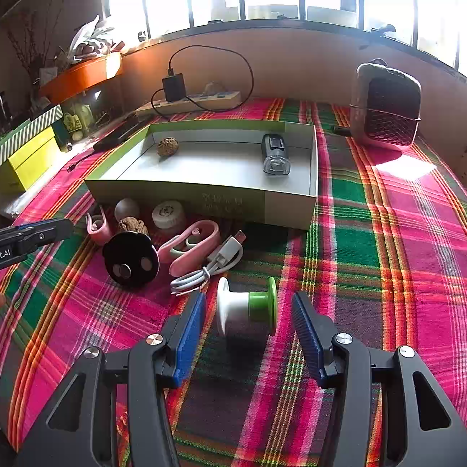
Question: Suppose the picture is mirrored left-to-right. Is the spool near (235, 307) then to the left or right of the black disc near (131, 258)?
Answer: left

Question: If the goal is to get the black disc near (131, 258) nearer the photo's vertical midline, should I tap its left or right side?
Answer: left

